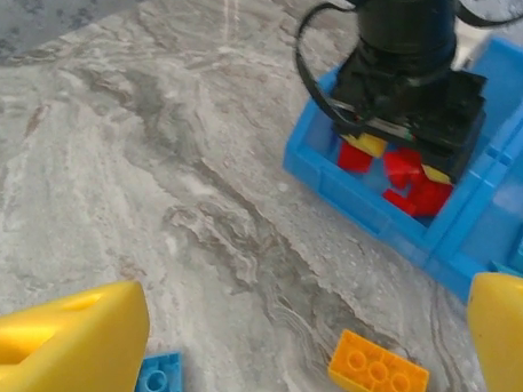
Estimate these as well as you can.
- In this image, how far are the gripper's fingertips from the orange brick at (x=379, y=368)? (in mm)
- 253 mm.
